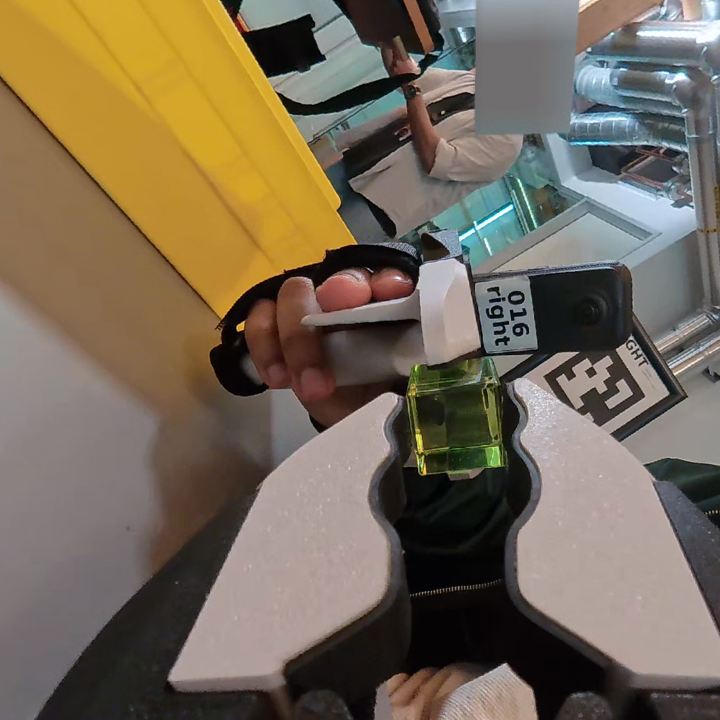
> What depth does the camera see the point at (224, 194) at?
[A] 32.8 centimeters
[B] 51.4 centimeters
A
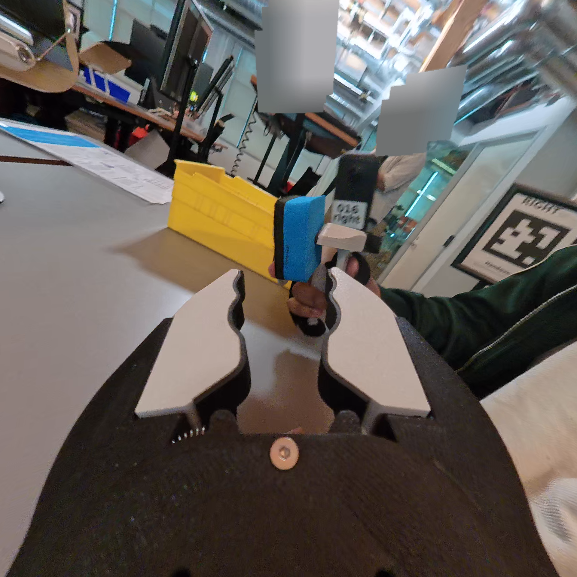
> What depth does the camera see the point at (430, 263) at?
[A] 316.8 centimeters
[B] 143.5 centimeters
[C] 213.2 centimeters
A
